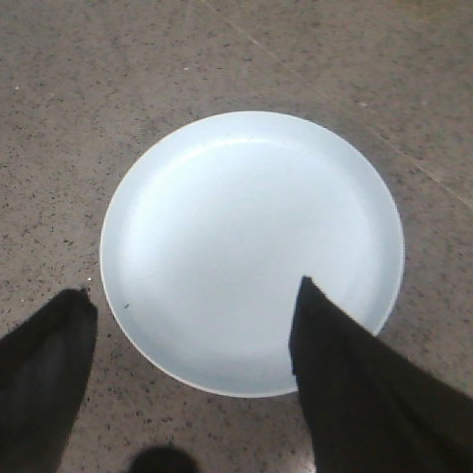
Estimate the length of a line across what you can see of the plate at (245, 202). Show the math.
Physical size ≈ 18.5 cm
Opposite edges: (127, 335), (371, 164)
Apparent size = √((371 - 127)² + (335 - 164)²) = 298 px
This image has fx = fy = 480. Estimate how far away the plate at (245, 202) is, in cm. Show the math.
Distance from the camera = focal length × physical size / apparent size = 480 × 18.5 / 298 = 29.8 cm
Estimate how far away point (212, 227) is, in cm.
32.2
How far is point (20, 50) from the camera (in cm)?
40.4
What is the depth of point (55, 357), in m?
0.095
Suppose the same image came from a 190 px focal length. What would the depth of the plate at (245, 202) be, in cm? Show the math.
Distance from the camera = focal length × physical size / apparent size = 190 × 18.5 / 298 = 11.8 cm
